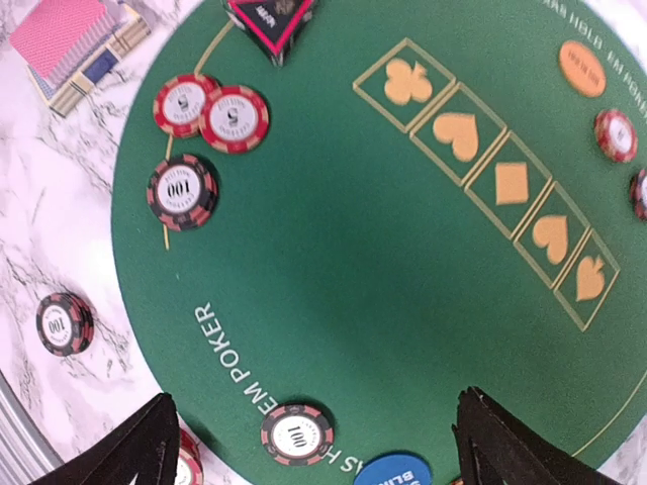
The dark chip at column 295, row 433 lies roughly 9.6 cm from the fingertips.
The lateral and vertical move bringing the gripper in line with the blue chip at column 393, row 470 is 4.5 cm right and 11.0 cm down.
The gripper's remaining advance to be level with the blue chip at column 393, row 470 is 3.3 cm.
